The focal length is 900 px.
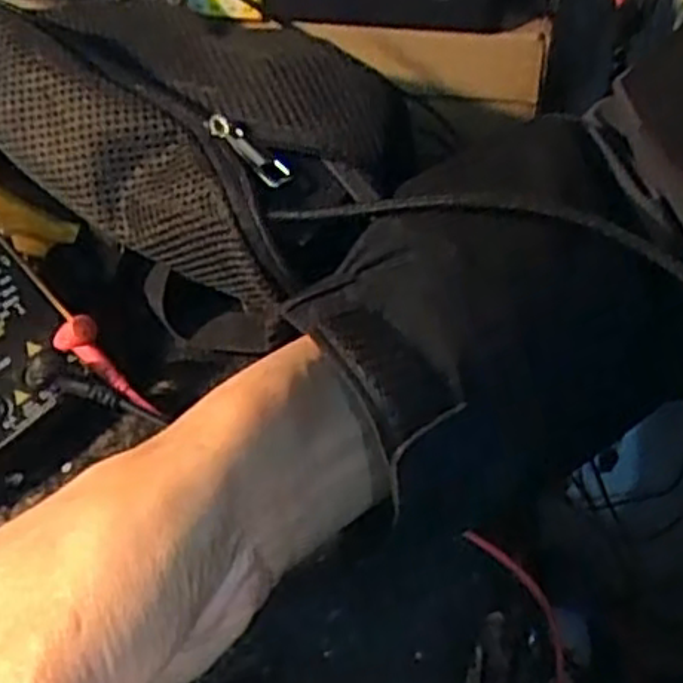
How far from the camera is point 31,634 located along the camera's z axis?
0.207 meters

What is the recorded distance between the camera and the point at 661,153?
1.130ft

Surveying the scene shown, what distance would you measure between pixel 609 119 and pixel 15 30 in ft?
0.842

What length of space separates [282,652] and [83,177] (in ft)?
0.631

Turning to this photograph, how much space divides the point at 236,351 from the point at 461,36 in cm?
21.4

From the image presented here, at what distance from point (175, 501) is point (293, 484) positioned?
1.58 inches

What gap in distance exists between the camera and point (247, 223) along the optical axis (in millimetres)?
320

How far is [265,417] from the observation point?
9.86 inches

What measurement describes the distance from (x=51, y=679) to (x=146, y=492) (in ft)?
0.155

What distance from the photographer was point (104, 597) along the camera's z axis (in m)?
0.211

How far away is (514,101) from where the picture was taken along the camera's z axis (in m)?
0.492

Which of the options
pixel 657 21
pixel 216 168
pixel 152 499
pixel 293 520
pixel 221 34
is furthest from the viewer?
pixel 657 21

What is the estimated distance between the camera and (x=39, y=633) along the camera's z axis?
207mm

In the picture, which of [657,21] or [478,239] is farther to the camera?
[657,21]

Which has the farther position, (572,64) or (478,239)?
(572,64)

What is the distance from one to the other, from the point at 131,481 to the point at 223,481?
0.023 meters

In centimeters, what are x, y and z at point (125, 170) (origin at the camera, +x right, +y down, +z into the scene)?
(-8.5, -6.7, 34.9)

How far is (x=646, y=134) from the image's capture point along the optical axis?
348mm

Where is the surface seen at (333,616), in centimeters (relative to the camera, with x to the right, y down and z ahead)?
(-0.3, 9.0, 30.0)

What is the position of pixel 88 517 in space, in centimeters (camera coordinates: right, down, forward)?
(-6.2, 4.3, 22.4)

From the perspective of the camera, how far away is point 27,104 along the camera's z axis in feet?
1.154

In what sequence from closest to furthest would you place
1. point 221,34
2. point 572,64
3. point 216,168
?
point 216,168
point 221,34
point 572,64
